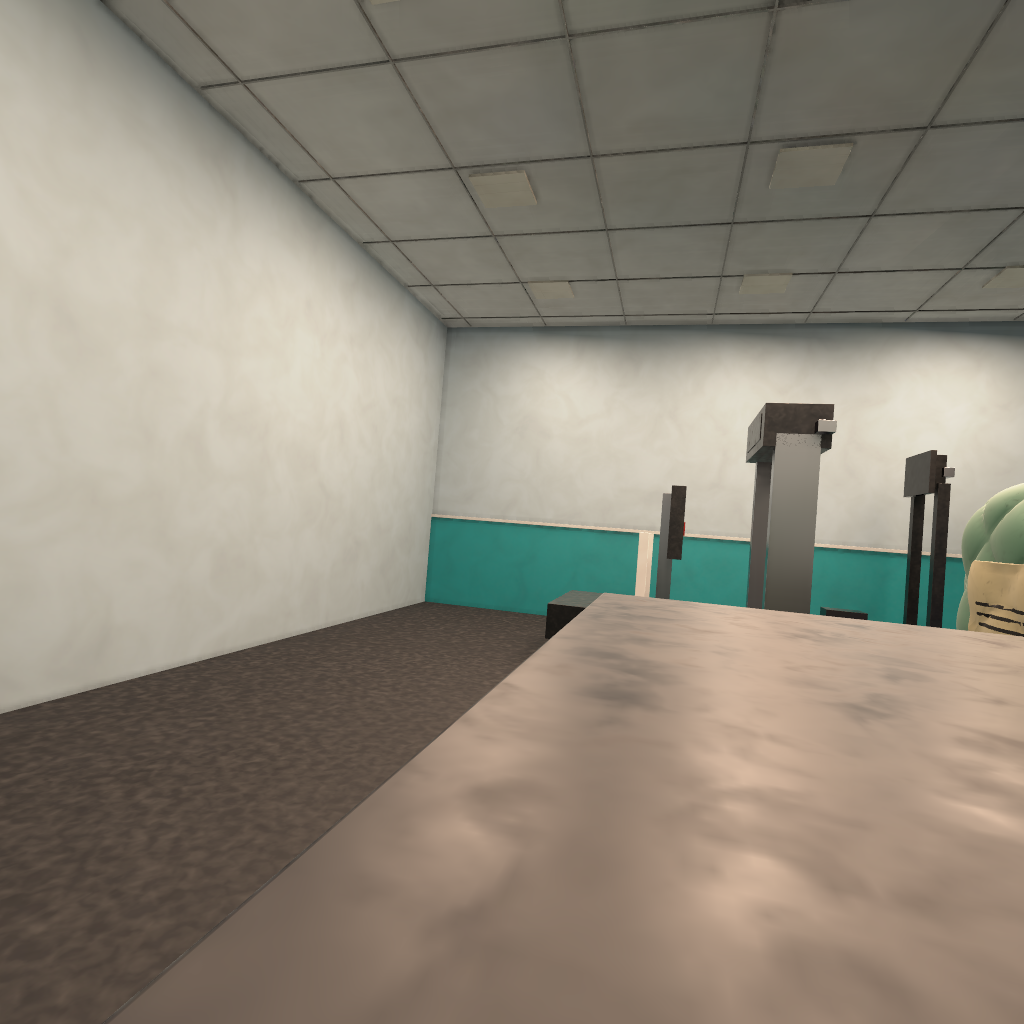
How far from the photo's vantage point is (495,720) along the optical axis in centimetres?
17.2

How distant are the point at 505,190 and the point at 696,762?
423.3cm

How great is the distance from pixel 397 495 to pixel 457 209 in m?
2.659

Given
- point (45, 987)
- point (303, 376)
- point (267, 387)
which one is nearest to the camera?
point (45, 987)

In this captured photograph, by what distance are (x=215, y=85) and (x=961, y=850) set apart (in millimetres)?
4084

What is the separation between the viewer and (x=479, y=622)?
5515mm

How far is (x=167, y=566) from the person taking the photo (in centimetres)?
317.9

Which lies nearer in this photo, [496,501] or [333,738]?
[333,738]

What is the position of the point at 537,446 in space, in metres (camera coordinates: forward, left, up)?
(6.371, -0.275, 0.706)

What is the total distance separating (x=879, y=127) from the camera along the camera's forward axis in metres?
3.016

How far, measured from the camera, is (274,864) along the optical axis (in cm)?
155.0

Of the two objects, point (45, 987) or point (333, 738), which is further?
point (333, 738)

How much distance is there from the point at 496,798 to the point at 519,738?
0.119ft

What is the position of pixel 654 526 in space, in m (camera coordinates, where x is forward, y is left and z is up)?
(6.023, -1.451, -0.148)

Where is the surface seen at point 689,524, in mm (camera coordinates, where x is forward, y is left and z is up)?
(5936, -1781, -125)

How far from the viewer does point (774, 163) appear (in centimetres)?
336.6

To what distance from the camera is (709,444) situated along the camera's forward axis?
591.7 centimetres

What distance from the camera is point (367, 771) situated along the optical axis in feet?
7.056

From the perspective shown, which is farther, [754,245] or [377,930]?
[754,245]

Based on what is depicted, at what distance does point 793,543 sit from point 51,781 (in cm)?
284.1

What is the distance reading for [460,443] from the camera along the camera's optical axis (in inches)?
259.82

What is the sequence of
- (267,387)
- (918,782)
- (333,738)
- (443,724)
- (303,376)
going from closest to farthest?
1. (918,782)
2. (333,738)
3. (443,724)
4. (267,387)
5. (303,376)

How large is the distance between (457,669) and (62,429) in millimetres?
2396
